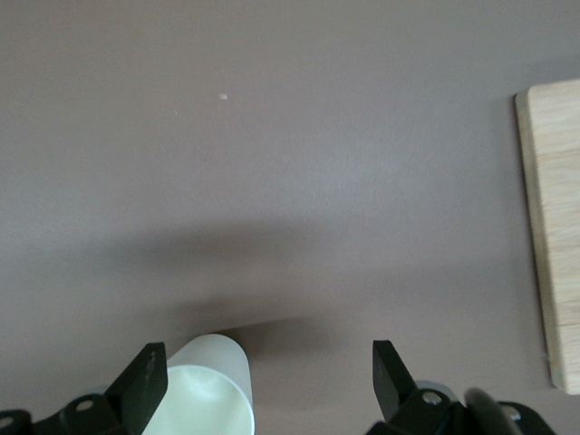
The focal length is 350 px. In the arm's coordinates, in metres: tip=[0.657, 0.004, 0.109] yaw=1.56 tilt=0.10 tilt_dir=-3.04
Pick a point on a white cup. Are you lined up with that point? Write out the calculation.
White cup: pixel (206, 401)
Where the gripper would land: (278, 293)
Offset right in the image ≈ -0.055 m
Offset up in the image ≈ -0.080 m
Image right, in the arm's axes = (cos(yaw), sin(yaw)) = (cos(1.56), sin(1.56)) = (0.011, 1.000)
Image up, in the arm's axes = (-sin(yaw), cos(yaw)) = (-1.000, 0.011)
Move = offset right × image right + offset up × image up = -0.055 × (0.011, 1.000) + (-0.080) × (-1.000, 0.011) = (0.079, -0.056) m
Goal = tip + move = (0.657, 0.004) + (0.079, -0.056) = (0.736, -0.052) m
Distance to move = √(0.079² + (-0.056)²) = 0.097 m
Lined up (within 0.02 m)? 0.097 ≥ 0.02, so no
